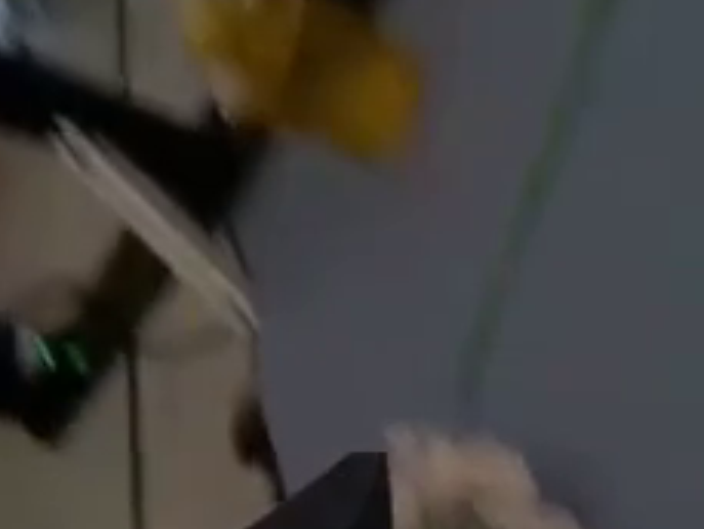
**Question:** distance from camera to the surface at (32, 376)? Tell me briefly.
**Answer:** 74.3 cm from the camera.

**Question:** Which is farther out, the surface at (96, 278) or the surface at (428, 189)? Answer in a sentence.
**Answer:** I'd go with the surface at (96, 278).

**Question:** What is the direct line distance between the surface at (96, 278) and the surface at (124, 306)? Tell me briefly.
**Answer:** Around 3.2 cm.

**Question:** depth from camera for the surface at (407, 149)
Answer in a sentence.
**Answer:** That's 47.7 cm.

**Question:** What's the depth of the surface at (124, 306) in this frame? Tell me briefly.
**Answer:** 71.4 cm from the camera.

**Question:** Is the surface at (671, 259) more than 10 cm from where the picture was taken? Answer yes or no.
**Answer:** Yes.

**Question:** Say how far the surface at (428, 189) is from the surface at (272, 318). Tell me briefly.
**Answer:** Somewhere around 13.3 cm.

